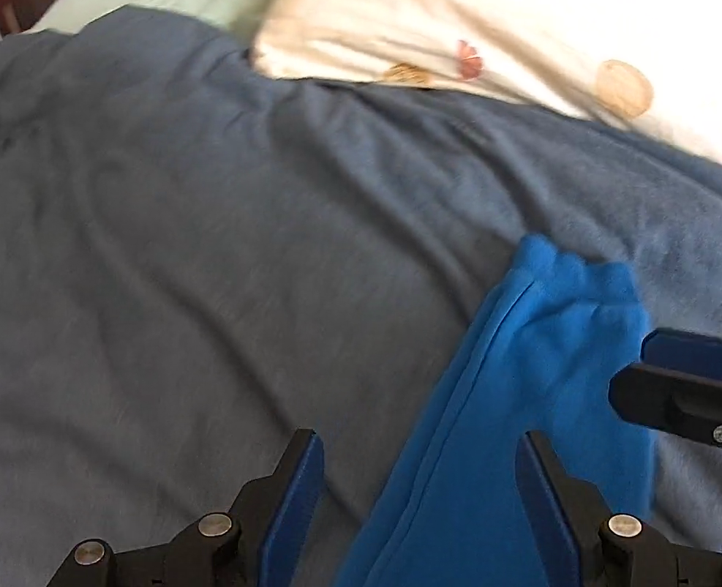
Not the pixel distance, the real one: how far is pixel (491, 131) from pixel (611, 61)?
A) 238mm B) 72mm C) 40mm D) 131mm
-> D) 131mm
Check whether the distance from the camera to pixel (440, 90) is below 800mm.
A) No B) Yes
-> B) Yes
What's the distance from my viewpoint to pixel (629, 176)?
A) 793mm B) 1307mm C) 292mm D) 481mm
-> C) 292mm
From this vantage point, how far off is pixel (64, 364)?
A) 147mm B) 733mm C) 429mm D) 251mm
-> D) 251mm
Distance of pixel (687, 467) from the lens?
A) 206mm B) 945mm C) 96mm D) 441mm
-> A) 206mm
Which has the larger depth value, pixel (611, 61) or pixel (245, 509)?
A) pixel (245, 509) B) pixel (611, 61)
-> B) pixel (611, 61)
